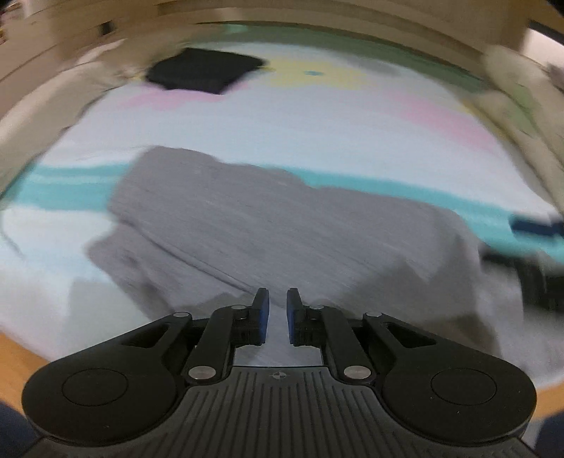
From the lens, the dark folded garment at (202,70) is about 503 mm away.
From the lens, the point at (465,81) is about 826 mm away.
From the lens, the point at (312,261) is about 220 mm away.
